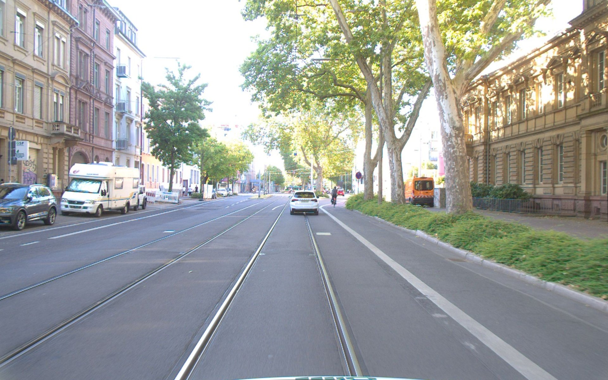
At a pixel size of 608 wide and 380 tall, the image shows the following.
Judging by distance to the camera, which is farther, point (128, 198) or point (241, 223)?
point (128, 198)

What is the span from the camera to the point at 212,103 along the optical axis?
172 feet

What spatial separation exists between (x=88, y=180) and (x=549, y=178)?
2758 cm

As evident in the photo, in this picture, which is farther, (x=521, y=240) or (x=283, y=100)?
(x=283, y=100)

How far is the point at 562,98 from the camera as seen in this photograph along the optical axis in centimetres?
3124

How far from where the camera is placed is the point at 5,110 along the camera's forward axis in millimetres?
29072

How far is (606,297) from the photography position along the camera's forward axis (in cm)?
714

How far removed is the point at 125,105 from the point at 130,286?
146ft

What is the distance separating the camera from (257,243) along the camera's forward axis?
13920 mm

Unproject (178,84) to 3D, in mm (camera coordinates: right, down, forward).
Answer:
(-13465, -10114, 52922)

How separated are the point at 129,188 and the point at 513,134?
27.1 meters

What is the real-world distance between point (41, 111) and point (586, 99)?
3296cm

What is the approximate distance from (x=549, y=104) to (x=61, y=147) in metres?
33.2

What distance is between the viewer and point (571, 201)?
29537 mm

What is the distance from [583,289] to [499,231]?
5.37 m

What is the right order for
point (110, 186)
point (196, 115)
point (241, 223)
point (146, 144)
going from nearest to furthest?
point (241, 223), point (110, 186), point (196, 115), point (146, 144)

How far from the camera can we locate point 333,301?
6.98m

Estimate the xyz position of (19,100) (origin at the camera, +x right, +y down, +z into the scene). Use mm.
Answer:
(-17765, -5074, 31409)

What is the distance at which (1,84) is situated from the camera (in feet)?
95.6

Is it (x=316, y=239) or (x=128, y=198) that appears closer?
(x=316, y=239)

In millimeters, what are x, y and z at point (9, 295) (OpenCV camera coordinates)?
(-4162, 1436, 7116)

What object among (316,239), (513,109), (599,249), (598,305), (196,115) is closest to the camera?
(598,305)

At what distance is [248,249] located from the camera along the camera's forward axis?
500 inches
